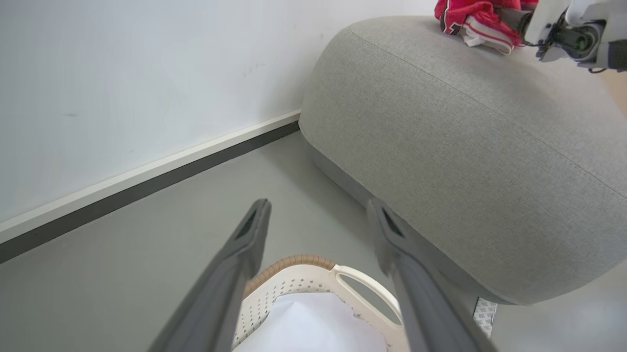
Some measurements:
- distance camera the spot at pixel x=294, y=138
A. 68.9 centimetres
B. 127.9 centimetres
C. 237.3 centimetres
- A.
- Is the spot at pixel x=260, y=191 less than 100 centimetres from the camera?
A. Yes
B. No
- A.
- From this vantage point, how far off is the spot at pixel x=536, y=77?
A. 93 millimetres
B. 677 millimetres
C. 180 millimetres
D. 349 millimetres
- D.
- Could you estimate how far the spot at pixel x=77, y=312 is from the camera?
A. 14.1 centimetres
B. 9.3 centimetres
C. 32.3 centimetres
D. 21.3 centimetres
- C.
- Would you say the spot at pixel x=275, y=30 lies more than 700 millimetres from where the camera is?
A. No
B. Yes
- A.
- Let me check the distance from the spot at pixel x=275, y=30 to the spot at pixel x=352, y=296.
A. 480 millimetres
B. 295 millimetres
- A.
